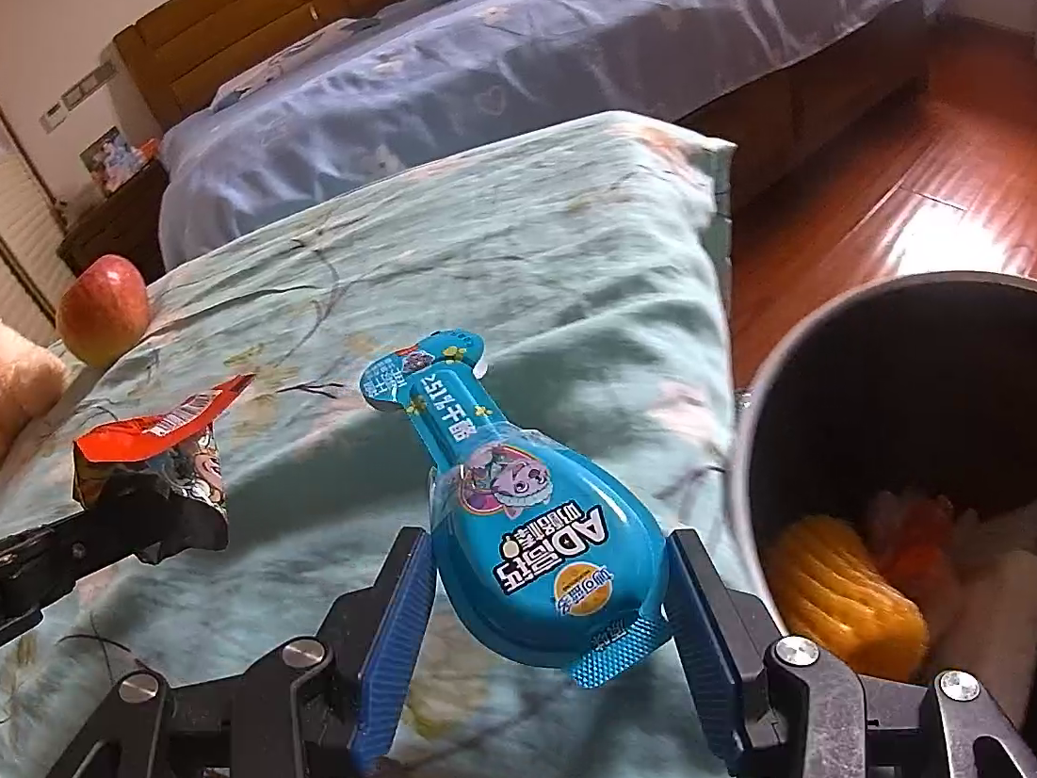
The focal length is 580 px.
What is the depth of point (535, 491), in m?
0.12
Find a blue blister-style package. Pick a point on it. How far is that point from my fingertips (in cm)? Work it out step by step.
Where the fingertips would meet: pixel (548, 552), depth ≈ 12.9 cm
Blue blister-style package: pixel (532, 538), depth ≈ 11.0 cm
Forward = object depth − fingertip depth = 11.0 − 12.9 = -1.9 cm
Right of the fingertips ≈ -0.3 cm
Down from the fingertips ≈ -0.8 cm
Straight-line distance = √(forward² + right² + down²) = √((-1.9)² + (-0.3)² + (-0.8)²) = 2.1 cm
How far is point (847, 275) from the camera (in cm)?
86.2
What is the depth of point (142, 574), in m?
0.20
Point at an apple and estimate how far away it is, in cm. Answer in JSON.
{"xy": [102, 310], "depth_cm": 35.6}
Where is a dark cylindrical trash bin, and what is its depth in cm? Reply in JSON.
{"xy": [756, 461], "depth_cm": 17.4}
